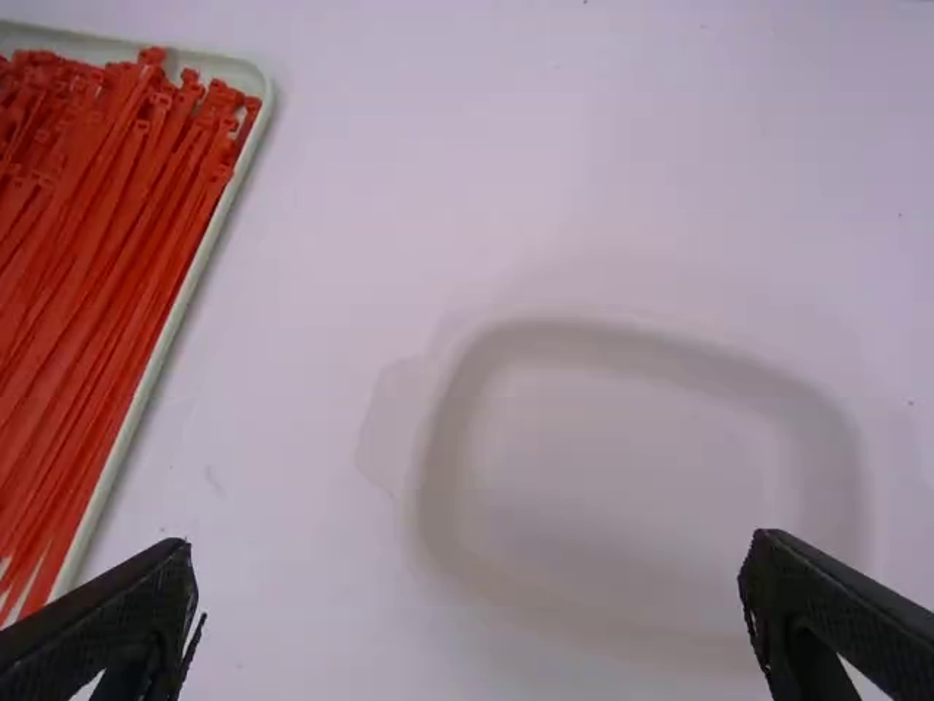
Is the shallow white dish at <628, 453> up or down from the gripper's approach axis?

Down.

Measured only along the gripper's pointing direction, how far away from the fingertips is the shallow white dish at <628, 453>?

0.160 m.

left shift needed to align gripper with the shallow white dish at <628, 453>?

No.

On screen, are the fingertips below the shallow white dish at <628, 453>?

Yes.

